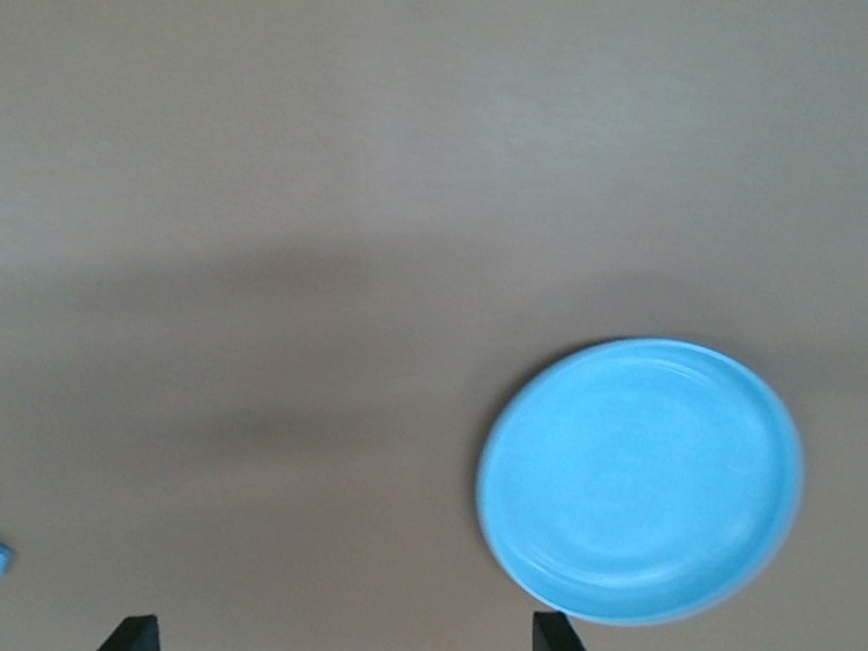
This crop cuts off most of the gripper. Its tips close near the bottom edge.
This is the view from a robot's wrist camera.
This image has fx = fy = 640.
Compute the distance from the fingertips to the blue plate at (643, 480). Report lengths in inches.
approx. 12.3 inches
